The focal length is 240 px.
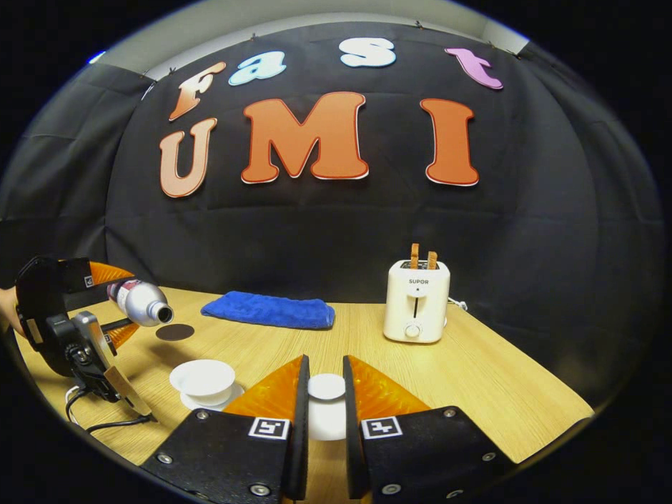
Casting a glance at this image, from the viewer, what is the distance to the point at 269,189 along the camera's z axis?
54.2 centimetres

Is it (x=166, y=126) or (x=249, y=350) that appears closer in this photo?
(x=249, y=350)

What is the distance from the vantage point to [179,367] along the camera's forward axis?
0.186 metres

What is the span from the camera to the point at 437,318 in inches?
13.34

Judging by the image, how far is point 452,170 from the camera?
456 millimetres

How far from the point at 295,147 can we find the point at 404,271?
41.9 cm

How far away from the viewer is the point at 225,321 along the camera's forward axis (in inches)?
17.76

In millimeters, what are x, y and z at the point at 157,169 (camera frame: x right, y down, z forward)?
(-618, -340, 561)

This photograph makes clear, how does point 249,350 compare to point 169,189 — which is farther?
point 169,189

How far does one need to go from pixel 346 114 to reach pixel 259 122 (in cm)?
23.6

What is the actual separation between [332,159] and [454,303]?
1.706 feet

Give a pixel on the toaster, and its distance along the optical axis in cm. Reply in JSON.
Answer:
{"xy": [414, 302], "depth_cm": 34.5}

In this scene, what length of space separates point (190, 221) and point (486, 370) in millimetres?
820

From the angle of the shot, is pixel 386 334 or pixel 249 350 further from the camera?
pixel 386 334

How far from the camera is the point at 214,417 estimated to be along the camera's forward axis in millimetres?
59

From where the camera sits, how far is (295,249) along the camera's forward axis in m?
0.570

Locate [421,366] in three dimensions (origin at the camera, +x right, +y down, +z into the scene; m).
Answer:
(0.131, 0.193, 0.284)

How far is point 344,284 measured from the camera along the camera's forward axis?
581 millimetres
